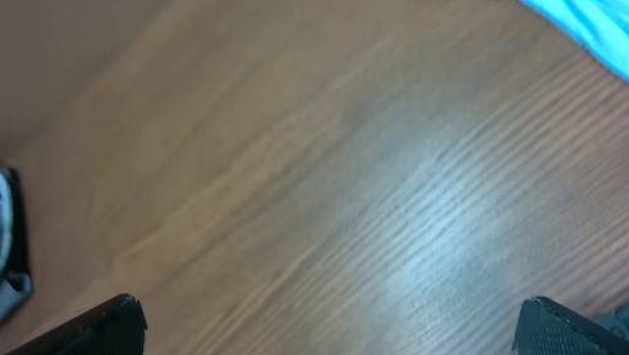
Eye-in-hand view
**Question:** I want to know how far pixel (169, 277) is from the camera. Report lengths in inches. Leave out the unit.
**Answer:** 21.5

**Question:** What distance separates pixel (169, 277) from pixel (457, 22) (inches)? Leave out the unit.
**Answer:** 19.1

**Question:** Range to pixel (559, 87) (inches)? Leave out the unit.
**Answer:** 15.1

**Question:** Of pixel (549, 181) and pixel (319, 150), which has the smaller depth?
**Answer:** pixel (549, 181)

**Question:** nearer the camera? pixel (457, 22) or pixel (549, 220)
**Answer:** pixel (549, 220)

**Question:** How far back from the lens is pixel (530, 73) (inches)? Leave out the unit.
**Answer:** 15.7

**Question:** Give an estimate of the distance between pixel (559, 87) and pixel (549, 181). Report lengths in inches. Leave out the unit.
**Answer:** 3.8

